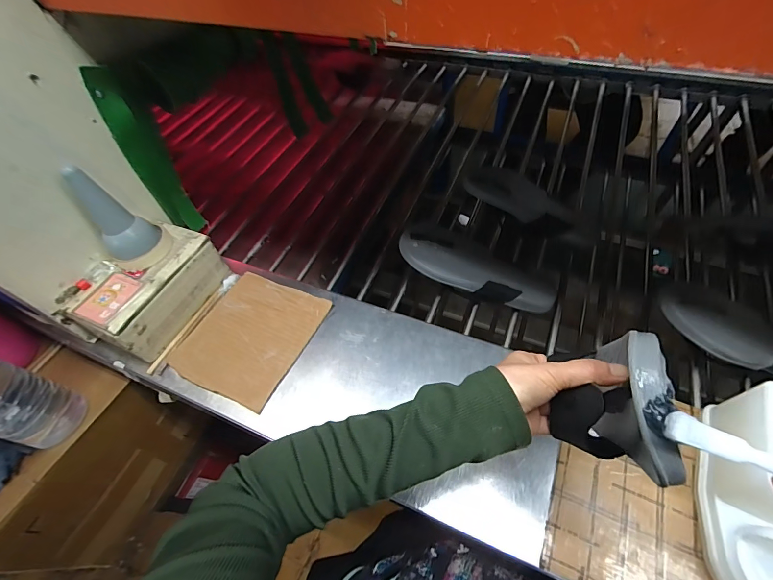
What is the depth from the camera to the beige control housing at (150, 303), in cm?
58.8
